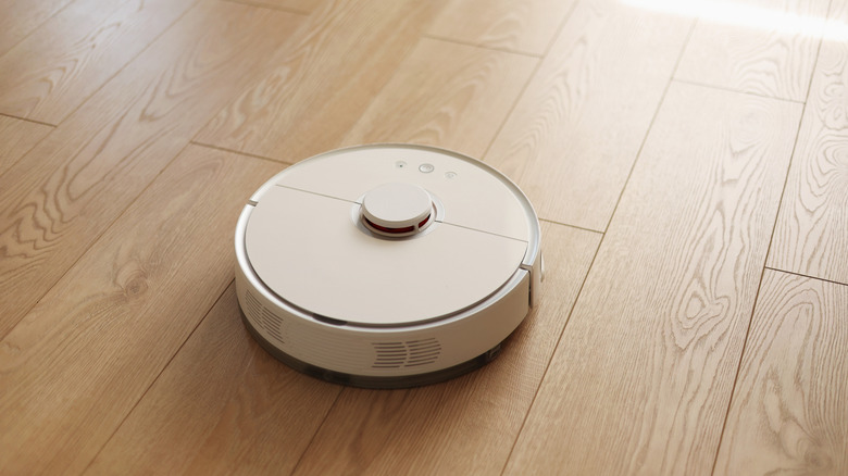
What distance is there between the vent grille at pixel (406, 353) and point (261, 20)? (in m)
Looks like 0.88 metres.
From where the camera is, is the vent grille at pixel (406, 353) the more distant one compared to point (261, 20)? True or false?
False.
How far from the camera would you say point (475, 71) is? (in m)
2.05 metres, roughly.
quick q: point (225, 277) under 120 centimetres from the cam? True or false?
False.
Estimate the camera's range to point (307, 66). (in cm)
207 centimetres from the camera.
